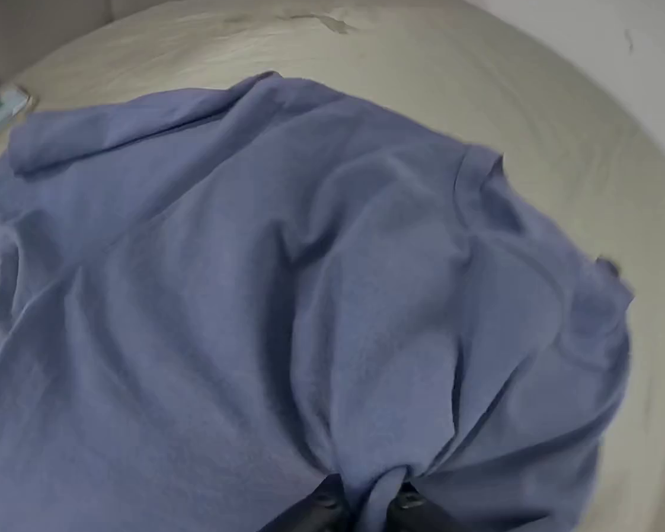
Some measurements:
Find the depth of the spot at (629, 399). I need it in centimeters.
Approximately 14.5 cm.
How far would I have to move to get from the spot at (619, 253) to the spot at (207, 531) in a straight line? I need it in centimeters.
Approximately 33.4 cm.
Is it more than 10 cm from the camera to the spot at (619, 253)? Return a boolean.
True
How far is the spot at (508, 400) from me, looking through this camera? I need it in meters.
Approximately 0.116 m.
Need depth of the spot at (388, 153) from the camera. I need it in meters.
Approximately 0.179 m.
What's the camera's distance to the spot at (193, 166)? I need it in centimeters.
Approximately 15.7 cm.
